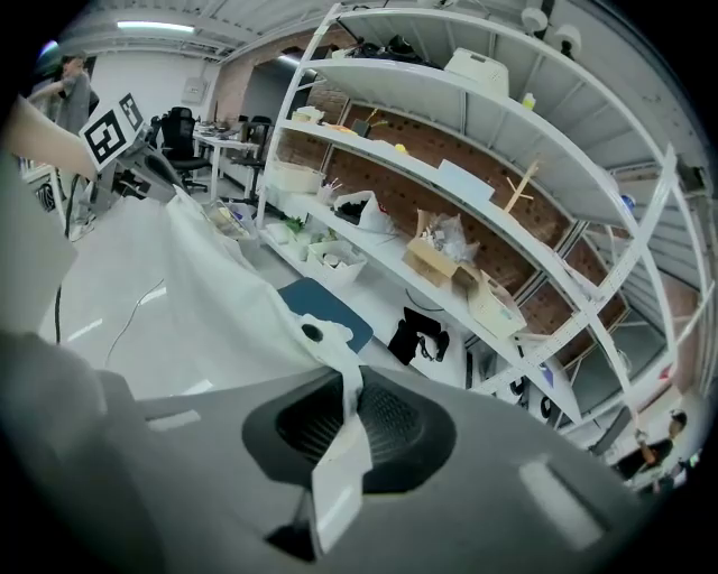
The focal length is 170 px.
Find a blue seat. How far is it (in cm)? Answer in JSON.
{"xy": [327, 312], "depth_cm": 63.9}
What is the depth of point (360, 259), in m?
1.15
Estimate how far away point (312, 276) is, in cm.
105.7
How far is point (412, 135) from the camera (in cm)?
97.7
